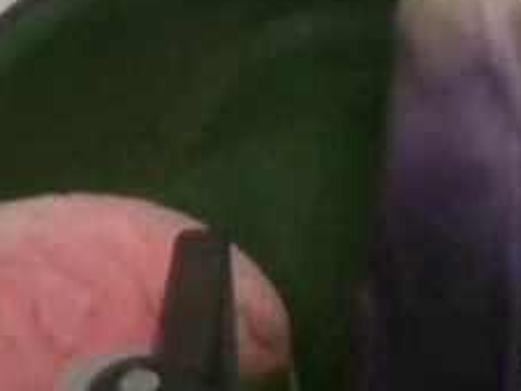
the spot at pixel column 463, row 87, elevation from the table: 45 millimetres
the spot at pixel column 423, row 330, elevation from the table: 41 millimetres
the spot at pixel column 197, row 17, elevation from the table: 16 millimetres
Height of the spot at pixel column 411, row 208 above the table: 42 millimetres
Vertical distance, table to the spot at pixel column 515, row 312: 38 millimetres
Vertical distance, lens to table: 254 millimetres
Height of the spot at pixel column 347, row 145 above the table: 0 millimetres
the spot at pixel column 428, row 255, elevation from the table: 42 millimetres
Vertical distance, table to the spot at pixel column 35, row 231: 56 millimetres
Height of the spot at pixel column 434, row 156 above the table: 43 millimetres
